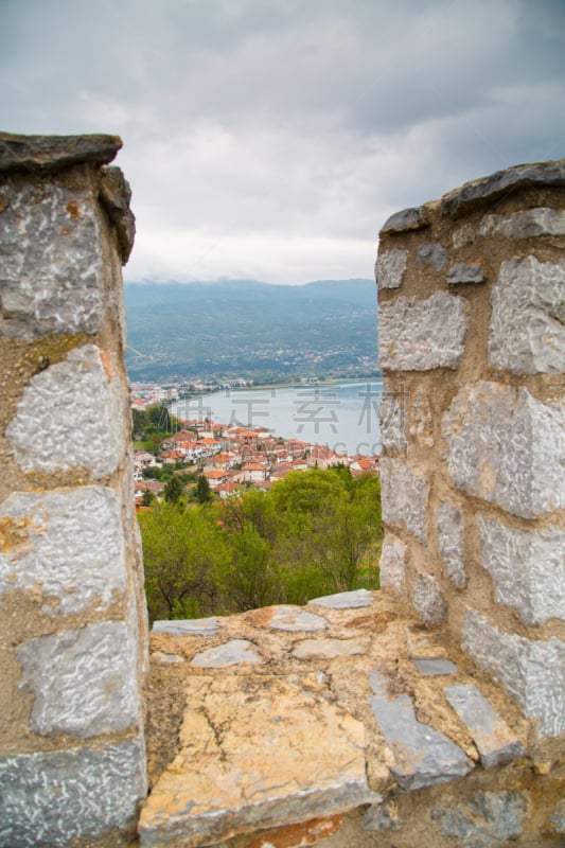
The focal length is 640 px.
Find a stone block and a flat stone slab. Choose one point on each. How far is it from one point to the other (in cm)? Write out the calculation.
Stone block: pixel (72, 417), depth ≈ 147.9 cm
Flat stone slab: pixel (415, 741), depth ≈ 166.8 cm
Difference in the image plane ≈ 119.2 cm
Depth difference = 166.8 − 147.9 = 18.9 cm
Straight-line distance = √(difference in the image plane² + depth difference²) = √(119.2² + 18.9²) = 120.7 cm
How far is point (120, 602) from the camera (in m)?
1.504
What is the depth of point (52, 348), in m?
1.471
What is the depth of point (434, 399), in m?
1.950
